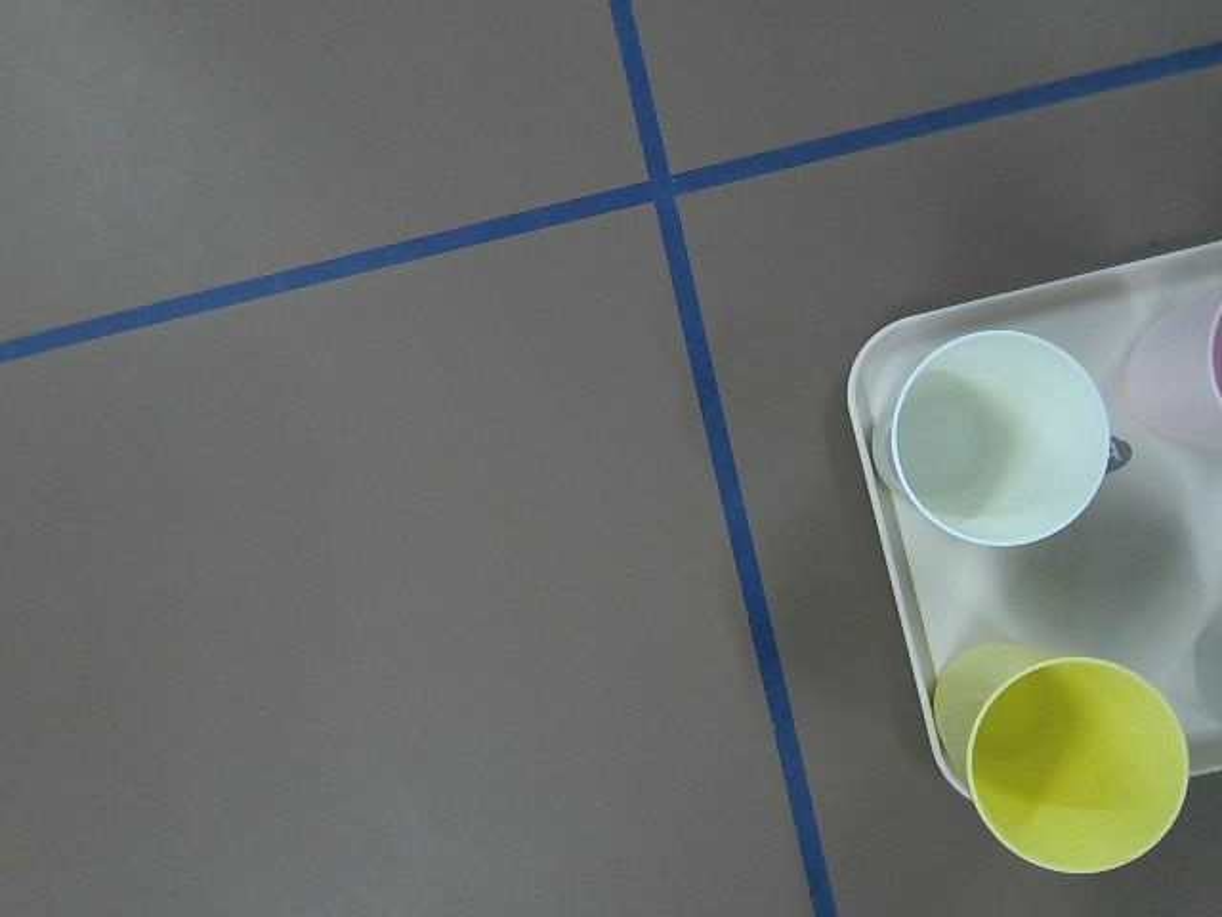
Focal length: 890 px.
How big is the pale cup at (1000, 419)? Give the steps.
Actual span ≈ 8.4 cm
Edge pixels: (1000, 331), (1000, 545)
Span in pixels = 545 - 331 = 214 px
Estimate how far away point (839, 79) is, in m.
0.406
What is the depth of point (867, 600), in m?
0.401
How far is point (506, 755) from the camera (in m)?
0.413
